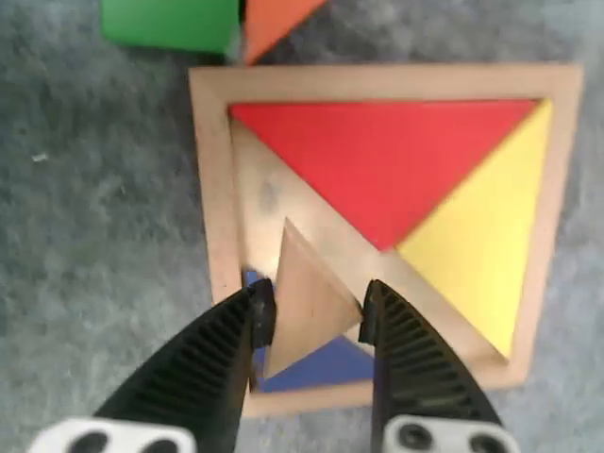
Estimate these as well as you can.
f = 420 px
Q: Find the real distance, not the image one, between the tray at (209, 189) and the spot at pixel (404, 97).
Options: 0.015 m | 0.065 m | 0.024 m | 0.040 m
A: 0.065 m
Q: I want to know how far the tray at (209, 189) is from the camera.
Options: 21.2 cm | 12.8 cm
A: 12.8 cm
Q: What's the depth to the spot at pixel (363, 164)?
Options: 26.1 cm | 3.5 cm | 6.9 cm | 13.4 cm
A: 13.4 cm
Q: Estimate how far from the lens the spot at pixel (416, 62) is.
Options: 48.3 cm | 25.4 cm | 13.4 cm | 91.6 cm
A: 13.4 cm
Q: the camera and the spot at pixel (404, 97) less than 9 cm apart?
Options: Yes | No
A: No
